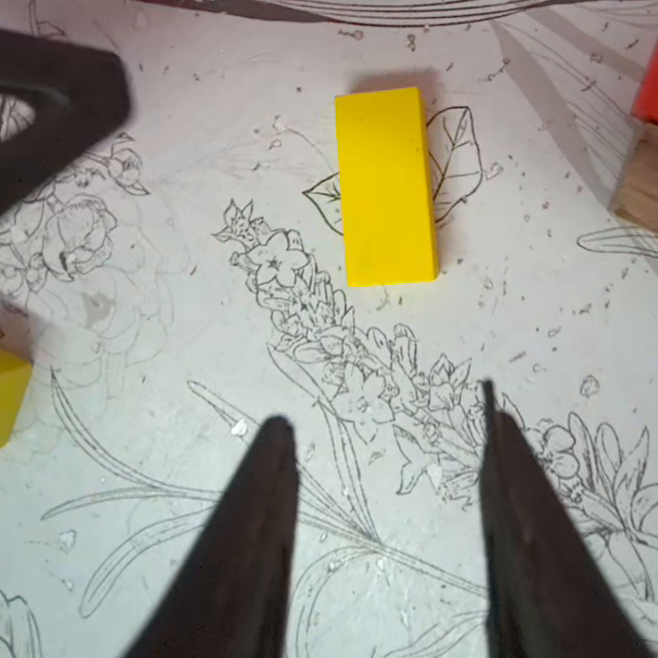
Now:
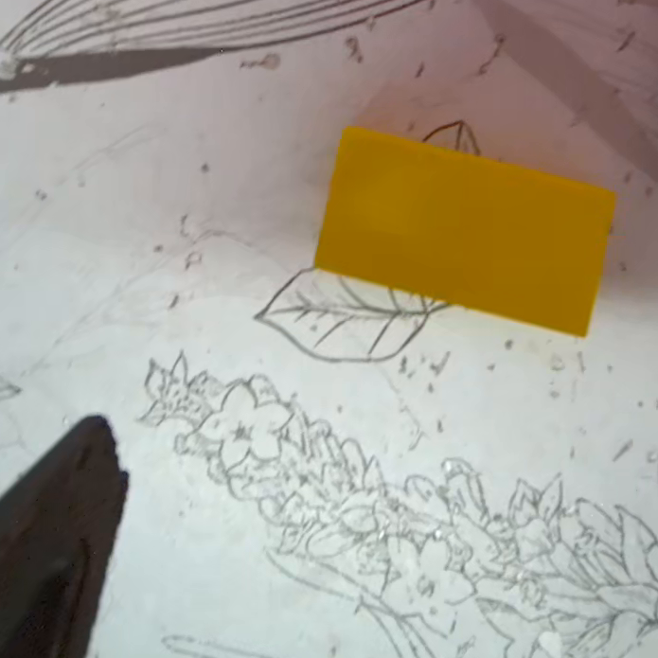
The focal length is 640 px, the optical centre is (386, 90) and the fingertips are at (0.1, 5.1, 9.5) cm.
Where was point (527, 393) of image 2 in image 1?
[463, 297]
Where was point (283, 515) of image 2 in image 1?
[284, 326]
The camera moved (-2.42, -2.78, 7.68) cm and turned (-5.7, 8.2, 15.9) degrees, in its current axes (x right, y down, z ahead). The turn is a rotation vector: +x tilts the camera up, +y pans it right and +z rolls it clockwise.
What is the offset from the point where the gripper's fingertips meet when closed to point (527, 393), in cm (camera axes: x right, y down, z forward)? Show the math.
Same point in image 1: (463, 297)
Lens distortion: small
Without the rotation = (463, 297) rotated by (5.7, -8.2, -15.9) degrees = (414, 212)
Parallax in y = 212 - 393 = -181 px
Pixels from centre = 212 - 90 = 122 px
Depth = (focal length * move down - pixels from centre * move ahead) / parallax = (640 * (-2.78) - 122 * 7.68) / (-181) = (-1779.2 - 936.96) / (-181) = -2716.16 / (-181) = 15.0 cm
Right of the camera: about 3.3 cm
Down from the camera: about 6.6 cm
Offset = (right, down, depth) - fingertips = (3.3, 6.6, 15.0) - (0.1, 5.1, 9.5) = (3.2, 1.5, 5.5) cm
Between the fingers? no
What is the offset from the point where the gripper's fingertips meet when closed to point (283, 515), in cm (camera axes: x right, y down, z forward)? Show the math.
Same point in image 1: (284, 326)
Lens distortion: small
Without the rotation = (284, 326) rotated by (5.7, -8.2, -15.9) degrees = (254, 293)
Parallax in y = 293 - 515 = -222 px
Pixels from centre = 293 - 90 = 203 px
Depth = (focal length * move down - pixels from centre * move ahead) / parallax = (640 * (-2.78) - 203 * 7.68) / (-222) = (-1779.2 - 1559.04) / (-222) = -3338.24 / (-222) = 15.0 cm
Right of the camera: about -2.4 cm
Down from the camera: about 9.3 cm
Offset = (right, down, depth) - fingertips = (-2.4, 9.3, 15.0) - (0.1, 5.1, 9.5) = (-2.5, 4.2, 5.5) cm
Between the fingers? no
